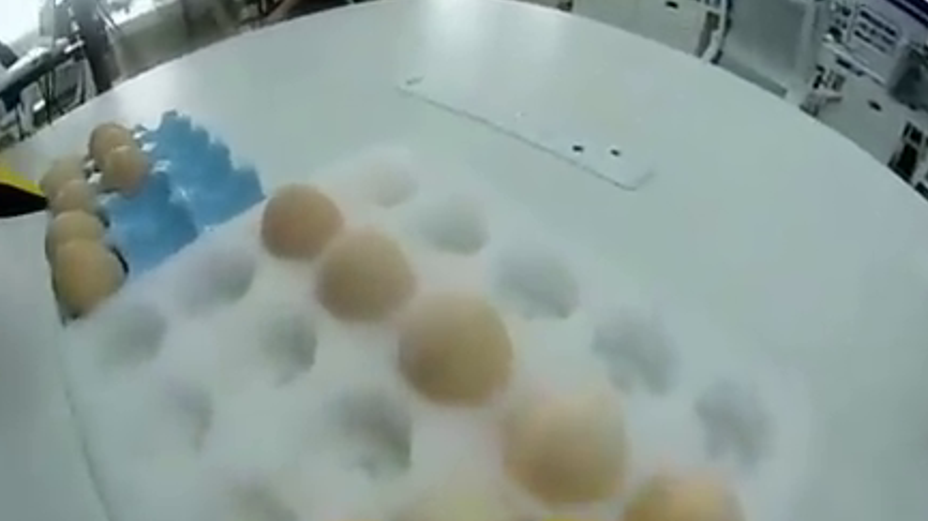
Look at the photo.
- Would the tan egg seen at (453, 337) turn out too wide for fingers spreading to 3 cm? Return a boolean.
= true
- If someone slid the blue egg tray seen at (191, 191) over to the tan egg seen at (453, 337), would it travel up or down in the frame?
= down
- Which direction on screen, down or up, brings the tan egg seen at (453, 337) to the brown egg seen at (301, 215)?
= up
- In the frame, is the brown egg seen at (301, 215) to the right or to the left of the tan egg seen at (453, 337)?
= left
